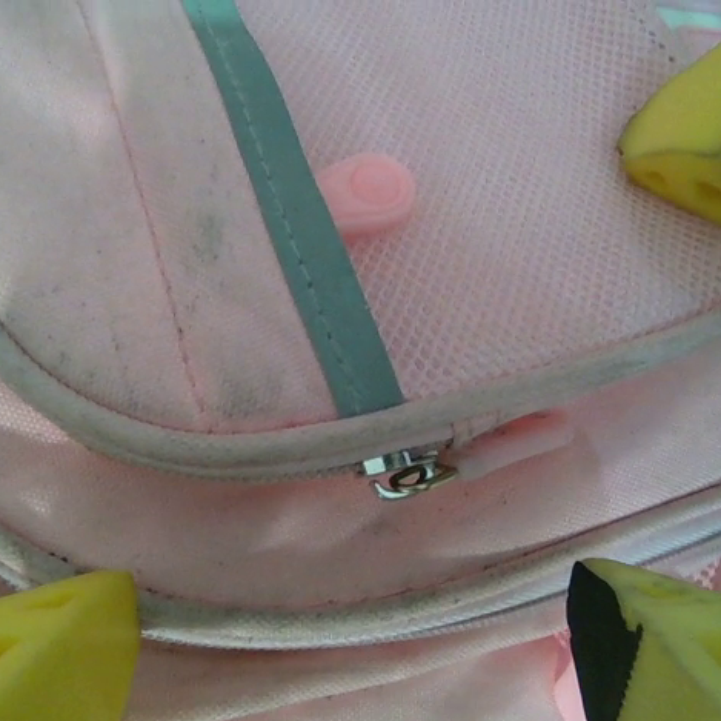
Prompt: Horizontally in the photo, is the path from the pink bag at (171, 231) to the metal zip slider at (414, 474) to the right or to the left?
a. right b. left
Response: a

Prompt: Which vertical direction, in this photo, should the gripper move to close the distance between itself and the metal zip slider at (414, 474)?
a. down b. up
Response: b

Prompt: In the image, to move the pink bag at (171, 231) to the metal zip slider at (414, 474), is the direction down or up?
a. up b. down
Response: b

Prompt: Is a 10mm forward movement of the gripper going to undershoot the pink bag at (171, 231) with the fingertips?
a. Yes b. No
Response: a

